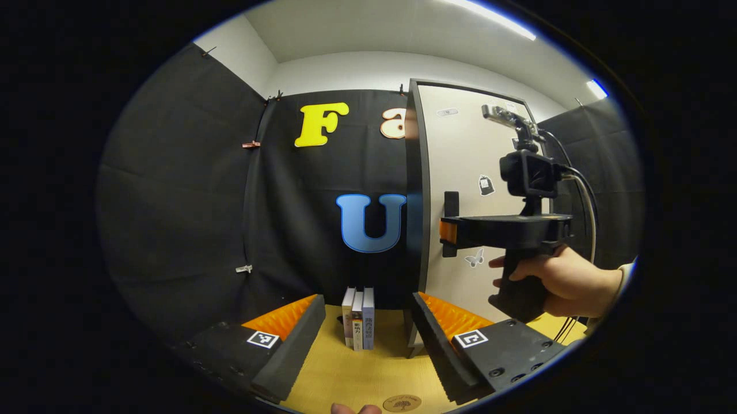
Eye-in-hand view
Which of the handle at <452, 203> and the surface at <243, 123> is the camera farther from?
the surface at <243, 123>
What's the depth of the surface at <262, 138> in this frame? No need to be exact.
83 centimeters
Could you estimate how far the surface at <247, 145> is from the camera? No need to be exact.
75 centimeters
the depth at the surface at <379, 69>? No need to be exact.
87 centimeters
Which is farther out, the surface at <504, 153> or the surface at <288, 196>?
the surface at <288, 196>
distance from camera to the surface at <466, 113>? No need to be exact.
37 centimeters
